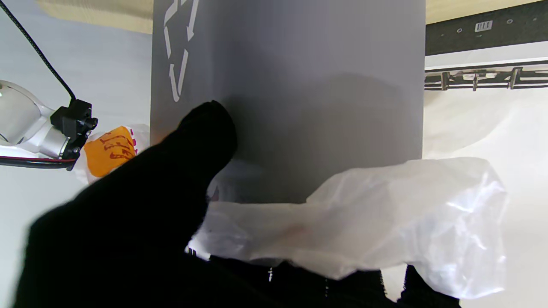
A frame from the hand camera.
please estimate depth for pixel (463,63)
0.436 metres
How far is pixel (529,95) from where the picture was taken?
0.364 metres
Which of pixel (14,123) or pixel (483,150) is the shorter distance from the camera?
pixel (14,123)
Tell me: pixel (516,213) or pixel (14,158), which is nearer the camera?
pixel (14,158)
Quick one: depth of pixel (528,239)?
0.353 metres
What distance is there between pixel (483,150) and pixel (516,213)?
0.111 metres
